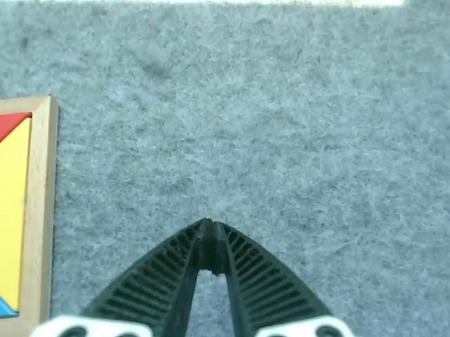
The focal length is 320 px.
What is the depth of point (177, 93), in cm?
17.8
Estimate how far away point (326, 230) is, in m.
0.16
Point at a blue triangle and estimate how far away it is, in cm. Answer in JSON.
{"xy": [7, 312], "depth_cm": 14.0}
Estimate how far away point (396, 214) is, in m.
0.16
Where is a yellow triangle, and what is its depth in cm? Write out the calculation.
Location: (15, 147)
Edges: (4, 300), (15, 128)
Span in pixels = sqrt((15 - 4)**2 + (300 - 128)**2) = 172 px
Real span ~ 8.3 cm
Depth = focal length * real span / span in pixels = 320 * 8.3 / 172 = 15.4 cm
